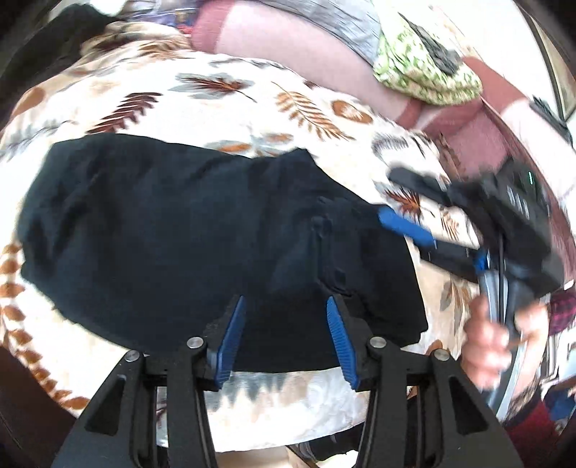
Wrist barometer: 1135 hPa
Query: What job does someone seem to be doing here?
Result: Someone seems to be folding or arranging a dark garment on a bed using hand-held grippers.
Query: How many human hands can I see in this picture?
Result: One human hand is visible.
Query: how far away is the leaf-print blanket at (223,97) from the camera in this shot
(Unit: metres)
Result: 0.279 m
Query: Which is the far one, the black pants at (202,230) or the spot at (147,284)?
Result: the black pants at (202,230)
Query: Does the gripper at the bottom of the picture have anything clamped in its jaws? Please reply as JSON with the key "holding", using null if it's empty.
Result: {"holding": null}
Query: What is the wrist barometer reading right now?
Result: The wrist barometer reads 1135 hPa.
